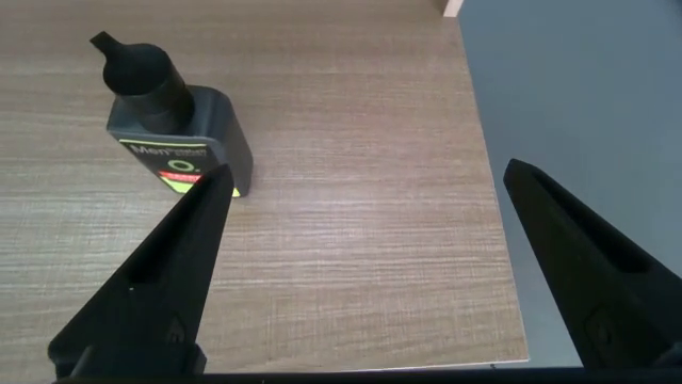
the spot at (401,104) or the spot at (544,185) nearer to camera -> The spot at (544,185), I think.
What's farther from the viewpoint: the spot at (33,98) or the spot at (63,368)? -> The spot at (33,98), it's more distant.
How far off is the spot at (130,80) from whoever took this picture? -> Maybe 162 mm.
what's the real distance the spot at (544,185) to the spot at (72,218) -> approx 319 mm
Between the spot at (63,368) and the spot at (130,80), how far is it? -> I get 141 mm.
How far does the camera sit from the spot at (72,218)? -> Looks like 270 mm.
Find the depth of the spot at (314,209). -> The depth is 288 mm.
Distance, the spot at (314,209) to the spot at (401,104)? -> I get 132 mm.
